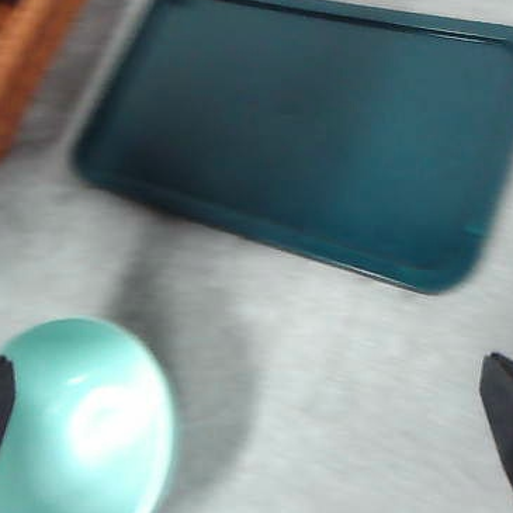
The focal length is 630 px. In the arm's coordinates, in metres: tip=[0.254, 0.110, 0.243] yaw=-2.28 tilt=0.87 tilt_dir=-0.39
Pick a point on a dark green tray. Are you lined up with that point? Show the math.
Dark green tray: pixel (340, 134)
Going straight down, the gripper lands at: (398, 468)
Offset right in the picture ≈ -0.015 m
Offset up in the picture ≈ 0.186 m
Picture right, in the arm's axes = (cos(yaw), sin(yaw)) = (cos(-2.28), sin(-2.28)) = (-0.651, -0.759)
Picture up, in the arm's axes = (-sin(yaw), cos(yaw)) = (0.759, -0.651)
Move = offset right * picture right + offset up * picture up = -0.015 * (-0.651, -0.759) + 0.186 * (0.759, -0.651) = (0.151, -0.110) m
Target = tip + move = (0.254, 0.110) + (0.151, -0.110) = (0.405, 0.000) m
Distance to move = sqrt(0.151^2 + (-0.110)^2) = 0.187 m
Lined up (within 0.02 m)? 0.187 >= 0.02, so no
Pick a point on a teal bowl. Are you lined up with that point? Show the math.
Teal bowl: pixel (78, 481)
Going straight down, the gripper lands at: (398, 468)
Offset right in the picture ≈ -0.173 m
Offset up in the picture ≈ -0.005 m
Picture right, in the arm's axes = (cos(yaw), sin(yaw)) = (cos(-2.28), sin(-2.28)) = (-0.651, -0.759)
Picture up, in the arm's axes = (-sin(yaw), cos(yaw)) = (0.759, -0.651)
Move = offset right * picture right + offset up * picture up = -0.173 * (-0.651, -0.759) + (-0.005) * (0.759, -0.651) = (0.109, 0.135) m
Target = tip + move = (0.254, 0.110) + (0.109, 0.135) = (0.363, 0.245) m
Distance to move = sqrt(0.109^2 + 0.135^2) = 0.174 m
Lined up (within 0.02 m)? 0.174 >= 0.02, so no
